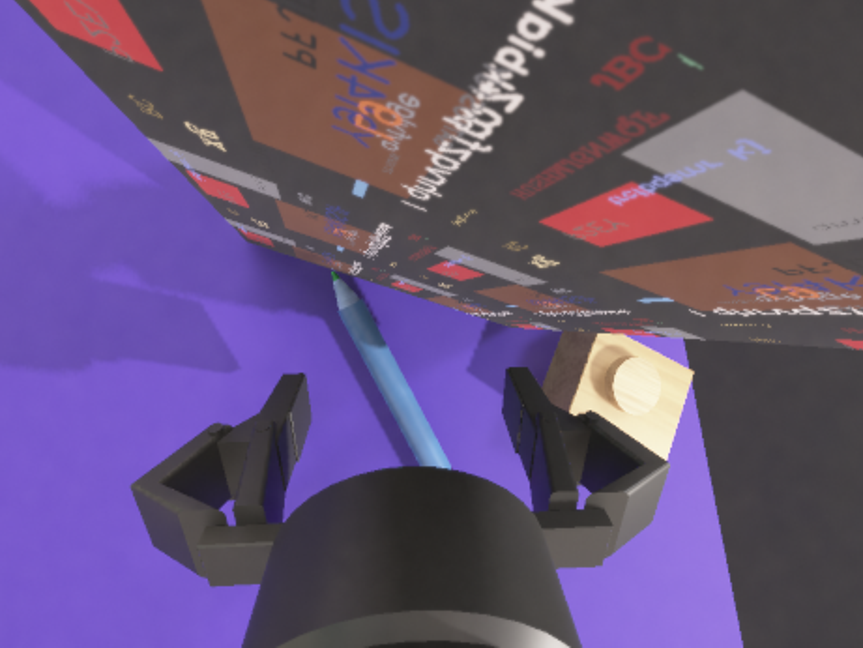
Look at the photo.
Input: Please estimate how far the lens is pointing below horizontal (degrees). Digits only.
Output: 74
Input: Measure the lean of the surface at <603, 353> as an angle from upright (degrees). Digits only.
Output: 89
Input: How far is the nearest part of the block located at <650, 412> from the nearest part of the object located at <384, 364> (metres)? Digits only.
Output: 0.05
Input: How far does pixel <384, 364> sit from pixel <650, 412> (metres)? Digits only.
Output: 0.14
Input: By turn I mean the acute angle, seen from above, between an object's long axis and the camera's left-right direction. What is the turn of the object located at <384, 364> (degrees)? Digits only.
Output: 62
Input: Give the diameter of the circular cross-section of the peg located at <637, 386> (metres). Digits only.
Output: 0.03
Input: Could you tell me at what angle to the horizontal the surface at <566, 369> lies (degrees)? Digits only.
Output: 90
